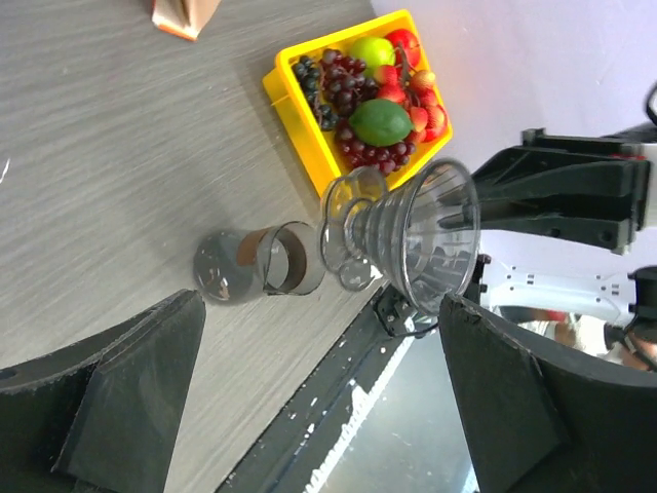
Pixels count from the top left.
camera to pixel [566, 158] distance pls I'd say 28.6 centimeters.
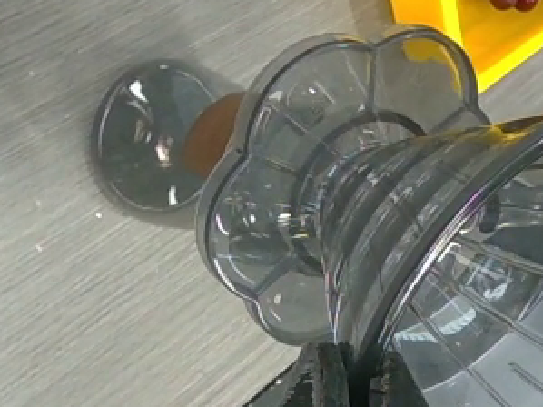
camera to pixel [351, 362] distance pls I'd say 12.5 centimeters.
